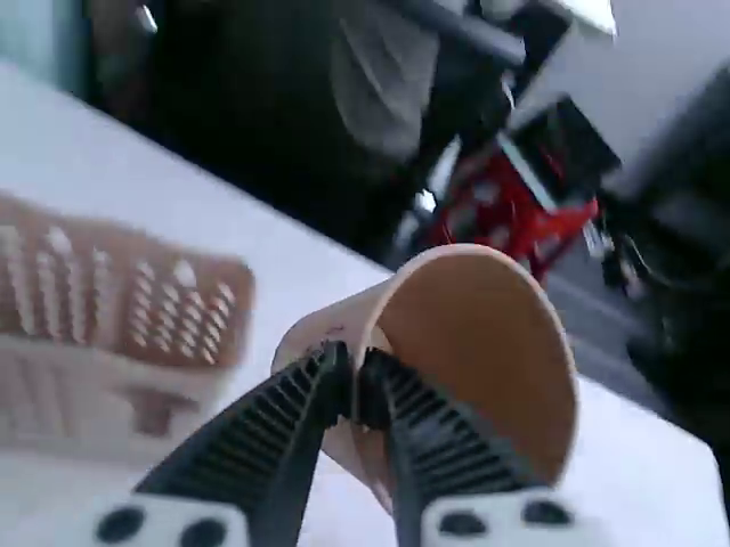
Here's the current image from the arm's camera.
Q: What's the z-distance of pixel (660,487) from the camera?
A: 52.8 cm
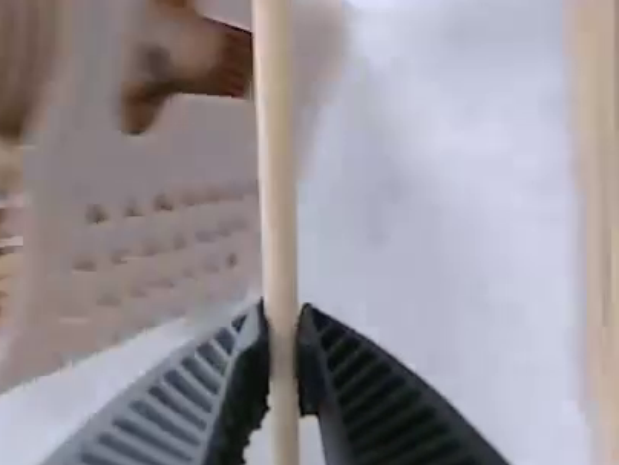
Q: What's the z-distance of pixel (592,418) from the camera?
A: 26.3 cm
